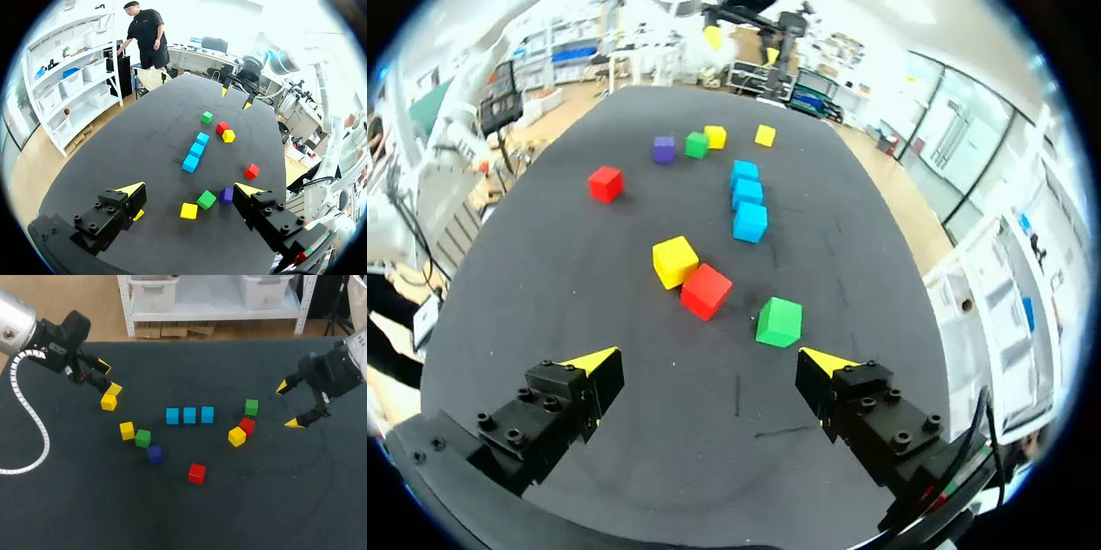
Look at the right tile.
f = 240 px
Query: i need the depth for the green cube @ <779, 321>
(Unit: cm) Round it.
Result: The green cube @ <779, 321> sits about 19 cm away.
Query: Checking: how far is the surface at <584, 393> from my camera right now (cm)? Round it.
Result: Depth: 6 cm.
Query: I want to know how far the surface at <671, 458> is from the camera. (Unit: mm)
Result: It's about 135 mm away.
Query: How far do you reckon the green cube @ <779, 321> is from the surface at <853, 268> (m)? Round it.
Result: Estimated: 0.16 m.
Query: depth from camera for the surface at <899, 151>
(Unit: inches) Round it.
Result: 122 in or so.
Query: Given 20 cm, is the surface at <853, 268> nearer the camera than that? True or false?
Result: false
